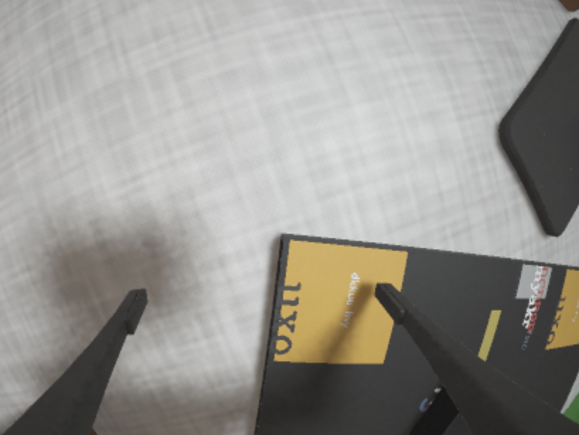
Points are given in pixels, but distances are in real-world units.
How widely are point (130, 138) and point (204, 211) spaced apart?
41mm

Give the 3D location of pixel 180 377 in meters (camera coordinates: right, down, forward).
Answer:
(-0.045, 0.068, 0.120)

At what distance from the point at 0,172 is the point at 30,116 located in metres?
0.029

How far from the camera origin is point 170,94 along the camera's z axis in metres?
0.111

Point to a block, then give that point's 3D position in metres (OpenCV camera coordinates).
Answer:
[442,430], at (0.071, 0.089, 0.109)

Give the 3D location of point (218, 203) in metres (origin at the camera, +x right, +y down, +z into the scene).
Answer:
(-0.026, -0.005, 0.116)

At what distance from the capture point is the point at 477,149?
0.129m

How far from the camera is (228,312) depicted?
12.0 centimetres

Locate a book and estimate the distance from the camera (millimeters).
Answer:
[380,379], 120 millimeters

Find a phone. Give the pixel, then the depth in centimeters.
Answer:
[561,126], 12.8 centimeters

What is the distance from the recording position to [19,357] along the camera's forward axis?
10.8 centimetres

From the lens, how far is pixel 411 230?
127 millimetres

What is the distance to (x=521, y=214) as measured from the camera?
136 mm

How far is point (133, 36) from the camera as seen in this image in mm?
106

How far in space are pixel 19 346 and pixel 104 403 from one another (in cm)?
5.2

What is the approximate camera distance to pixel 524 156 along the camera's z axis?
12.5 cm

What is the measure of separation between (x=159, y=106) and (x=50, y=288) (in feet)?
0.296
